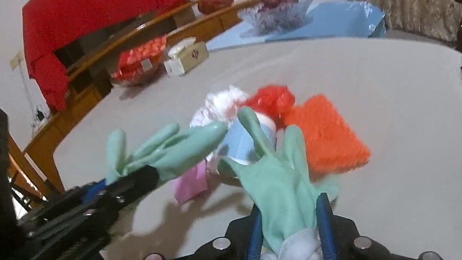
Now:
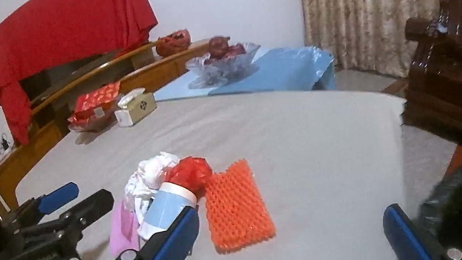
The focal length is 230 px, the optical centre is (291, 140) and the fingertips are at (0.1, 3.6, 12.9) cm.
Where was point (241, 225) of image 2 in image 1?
[333, 149]
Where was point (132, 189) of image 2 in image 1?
[198, 124]
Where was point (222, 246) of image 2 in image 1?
[316, 166]
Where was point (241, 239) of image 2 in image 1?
[336, 160]
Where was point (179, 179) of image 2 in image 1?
[259, 107]
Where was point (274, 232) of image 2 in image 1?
[369, 155]
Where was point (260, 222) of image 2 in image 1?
[353, 147]
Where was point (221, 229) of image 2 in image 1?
[312, 152]
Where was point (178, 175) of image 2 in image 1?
[259, 102]
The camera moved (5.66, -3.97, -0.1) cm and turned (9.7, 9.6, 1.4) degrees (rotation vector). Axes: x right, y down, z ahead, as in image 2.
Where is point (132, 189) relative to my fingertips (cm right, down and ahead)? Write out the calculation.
In image 1: (198, 124)
Lens distortion: too large to triangulate
Depth by eye: about 26.4 cm
Right of the camera: about -22.5 cm
Down from the camera: about 6.8 cm
From the fingertips = (right, down, depth) - fingertips = (-22.5, 6.8, 26.4) - (0.1, 3.6, 12.9) = (-22.6, 3.2, 13.5) cm
Would closing now pinch that exact spot? no
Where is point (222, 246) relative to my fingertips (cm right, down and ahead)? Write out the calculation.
In image 1: (316, 166)
Lens distortion: too large to triangulate
Depth by eye: about 20.4 cm
Right of the camera: about -6.8 cm
Down from the camera: about 10.5 cm
From the fingertips = (right, down, depth) - fingertips = (-6.8, 10.5, 20.4) - (0.1, 3.6, 12.9) = (-6.9, 6.9, 7.5) cm
Would closing now pinch that exact spot? no
